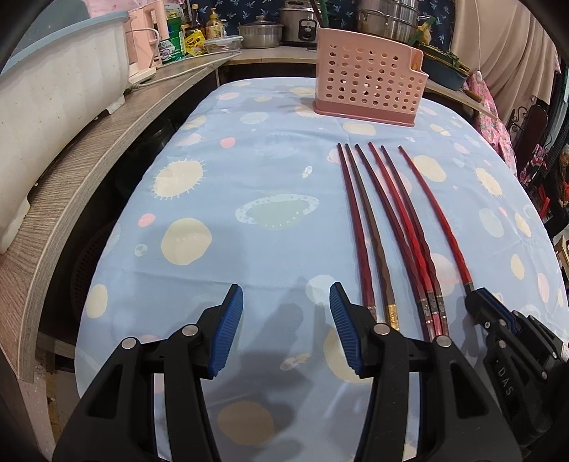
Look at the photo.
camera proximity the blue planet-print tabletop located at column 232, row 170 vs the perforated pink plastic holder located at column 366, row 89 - The blue planet-print tabletop.
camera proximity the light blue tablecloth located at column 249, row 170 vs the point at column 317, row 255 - The point at column 317, row 255.
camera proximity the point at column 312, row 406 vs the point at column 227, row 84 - The point at column 312, row 406.
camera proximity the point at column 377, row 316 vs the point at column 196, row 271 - The point at column 377, row 316.
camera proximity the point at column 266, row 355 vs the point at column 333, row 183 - The point at column 266, row 355.
